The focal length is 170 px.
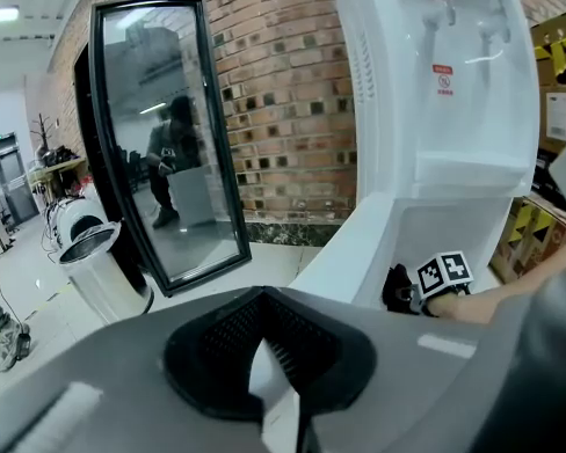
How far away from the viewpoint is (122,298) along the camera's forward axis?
1.443ft

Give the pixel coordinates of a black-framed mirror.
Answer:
(169,137)

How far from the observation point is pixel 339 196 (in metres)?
0.660

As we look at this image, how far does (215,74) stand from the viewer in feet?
1.260

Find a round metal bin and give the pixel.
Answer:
[93, 251]

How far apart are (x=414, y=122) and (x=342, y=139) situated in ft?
1.364

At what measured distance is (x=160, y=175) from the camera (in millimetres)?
439

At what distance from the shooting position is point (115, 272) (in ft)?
1.378

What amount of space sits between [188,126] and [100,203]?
56.7cm

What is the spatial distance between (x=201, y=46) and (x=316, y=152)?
53.3 centimetres

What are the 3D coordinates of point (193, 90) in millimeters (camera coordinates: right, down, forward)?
(-270, -413, 393)

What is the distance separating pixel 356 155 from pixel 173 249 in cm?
72.5

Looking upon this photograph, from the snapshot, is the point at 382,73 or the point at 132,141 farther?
the point at 132,141

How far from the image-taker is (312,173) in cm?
64.0

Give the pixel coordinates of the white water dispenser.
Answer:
[436, 56]

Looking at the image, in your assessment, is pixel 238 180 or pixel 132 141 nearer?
pixel 132 141

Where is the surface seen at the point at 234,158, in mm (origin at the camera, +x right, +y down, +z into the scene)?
(-203, -291, 686)

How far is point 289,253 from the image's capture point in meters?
0.774

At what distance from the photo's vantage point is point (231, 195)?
0.582 meters
